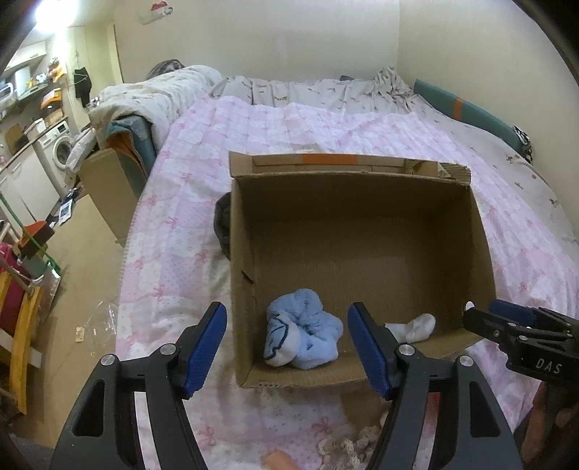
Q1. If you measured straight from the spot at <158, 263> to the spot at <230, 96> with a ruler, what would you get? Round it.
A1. 28 in.

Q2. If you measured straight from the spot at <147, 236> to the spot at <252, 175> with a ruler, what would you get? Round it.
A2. 10 in.

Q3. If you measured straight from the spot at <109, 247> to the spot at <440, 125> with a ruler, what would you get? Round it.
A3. 75 in.

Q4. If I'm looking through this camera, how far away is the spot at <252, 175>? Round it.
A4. 8 in.

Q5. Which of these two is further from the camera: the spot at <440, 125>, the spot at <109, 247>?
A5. The spot at <109, 247>.

